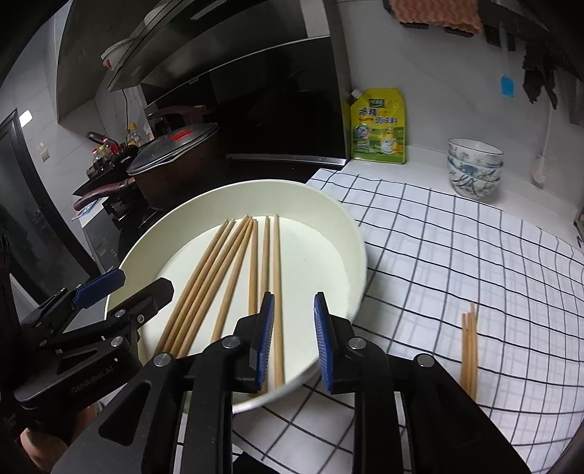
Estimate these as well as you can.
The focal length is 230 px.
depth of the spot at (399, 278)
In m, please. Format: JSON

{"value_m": 0.246}

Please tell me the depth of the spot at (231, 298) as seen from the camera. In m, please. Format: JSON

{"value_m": 0.239}

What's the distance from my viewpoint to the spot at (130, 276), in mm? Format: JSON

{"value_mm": 239}

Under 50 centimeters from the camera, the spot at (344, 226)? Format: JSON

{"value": true}

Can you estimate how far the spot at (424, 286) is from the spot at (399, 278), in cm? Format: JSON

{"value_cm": 3.4}

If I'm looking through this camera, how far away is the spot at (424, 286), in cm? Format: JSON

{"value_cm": 23.0}

